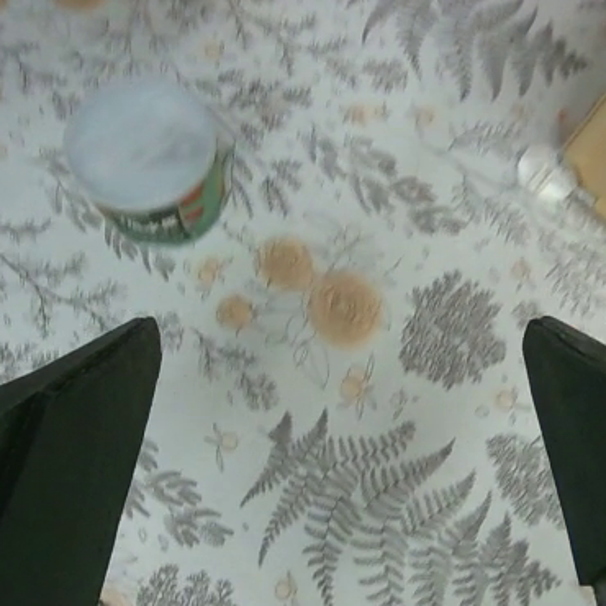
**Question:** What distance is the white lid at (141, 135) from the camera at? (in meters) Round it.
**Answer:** 0.29 m

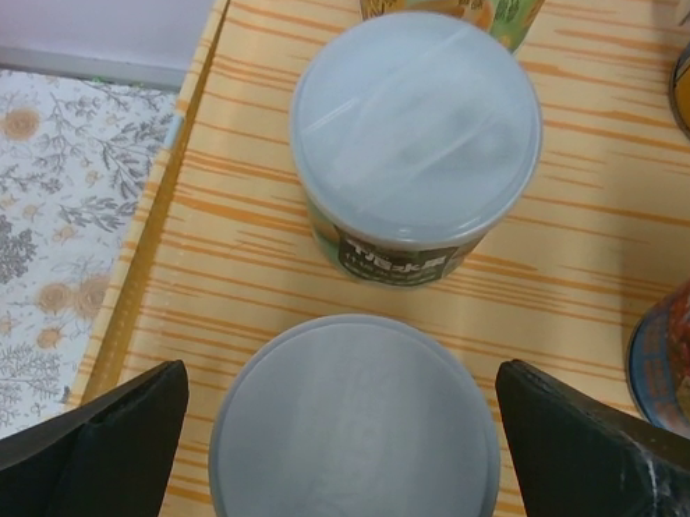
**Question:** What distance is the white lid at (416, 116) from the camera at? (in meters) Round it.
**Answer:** 0.14 m

